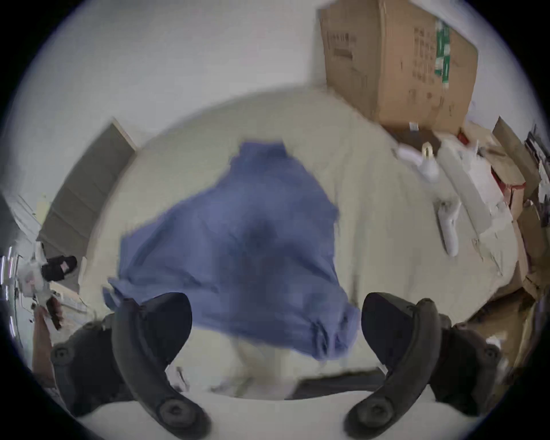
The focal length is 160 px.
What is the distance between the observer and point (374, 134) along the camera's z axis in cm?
40.3

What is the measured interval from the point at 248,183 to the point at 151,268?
0.33 m

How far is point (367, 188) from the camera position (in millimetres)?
316

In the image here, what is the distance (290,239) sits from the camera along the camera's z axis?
0.964 ft

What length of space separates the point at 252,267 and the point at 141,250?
0.35 m

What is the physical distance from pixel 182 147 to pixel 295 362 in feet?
2.71

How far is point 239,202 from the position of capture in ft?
1.17

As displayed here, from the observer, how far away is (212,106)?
0.84 m

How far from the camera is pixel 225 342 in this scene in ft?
0.73

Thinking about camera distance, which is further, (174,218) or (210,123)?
(210,123)

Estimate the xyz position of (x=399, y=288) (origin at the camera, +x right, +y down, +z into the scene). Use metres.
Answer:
(0.213, 0.116, 0.209)

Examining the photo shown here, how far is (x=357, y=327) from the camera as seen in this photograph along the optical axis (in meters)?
0.20

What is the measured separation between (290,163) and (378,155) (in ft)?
0.80

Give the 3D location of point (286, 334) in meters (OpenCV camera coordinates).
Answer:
(0.019, 0.178, 0.214)

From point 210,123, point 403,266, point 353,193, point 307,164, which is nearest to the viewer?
point 403,266

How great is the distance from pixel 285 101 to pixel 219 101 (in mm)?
491

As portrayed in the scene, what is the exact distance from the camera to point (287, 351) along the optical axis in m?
0.20

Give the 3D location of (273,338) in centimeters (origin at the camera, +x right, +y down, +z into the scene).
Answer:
(-0.1, 18.9, 21.6)

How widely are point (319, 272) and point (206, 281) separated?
0.696 ft

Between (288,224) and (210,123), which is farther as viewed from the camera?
(210,123)

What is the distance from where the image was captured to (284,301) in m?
0.24

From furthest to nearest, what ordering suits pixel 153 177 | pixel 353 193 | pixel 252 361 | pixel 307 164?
1. pixel 153 177
2. pixel 307 164
3. pixel 353 193
4. pixel 252 361

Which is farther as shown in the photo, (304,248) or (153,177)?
(153,177)
